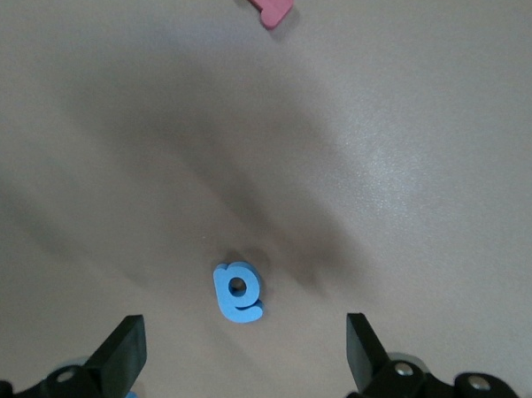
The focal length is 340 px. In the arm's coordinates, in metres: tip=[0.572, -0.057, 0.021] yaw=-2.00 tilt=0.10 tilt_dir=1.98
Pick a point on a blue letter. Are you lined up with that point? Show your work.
Blue letter: at (241, 306)
Where the gripper would land: (250, 300)
Gap right in the image ≈ -0.005 m
Gap up in the image ≈ -0.003 m
Image right, in the arm's axes = (cos(yaw), sin(yaw)) = (cos(-2.00), sin(-2.00)) = (-0.416, -0.909)
Image up, in the arm's axes = (-sin(yaw), cos(yaw)) = (0.909, -0.416)
Move = gap right * image right + gap up * image up = -0.005 * (-0.416, -0.909) + (-0.003) * (0.909, -0.416) = (-0.001, 0.006) m
Goal = tip + move = (0.572, -0.057) + (-0.001, 0.006) = (0.571, -0.051) m
Length of the move = sqrt((-0.001)^2 + 0.006^2) = 0.006 m
Lined up (within 0.02 m)? 0.006 < 0.02, so yes
